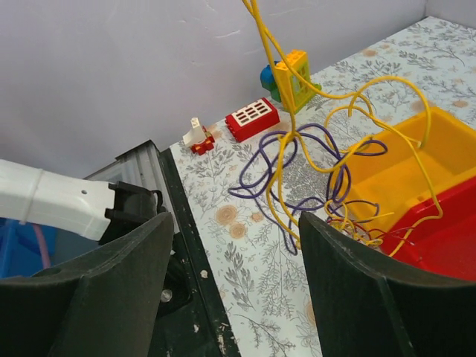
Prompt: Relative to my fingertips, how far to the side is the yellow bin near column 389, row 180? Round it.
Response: Close to 23 cm right.

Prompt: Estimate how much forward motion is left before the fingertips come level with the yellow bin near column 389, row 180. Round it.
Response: 21 cm from the fingertips.

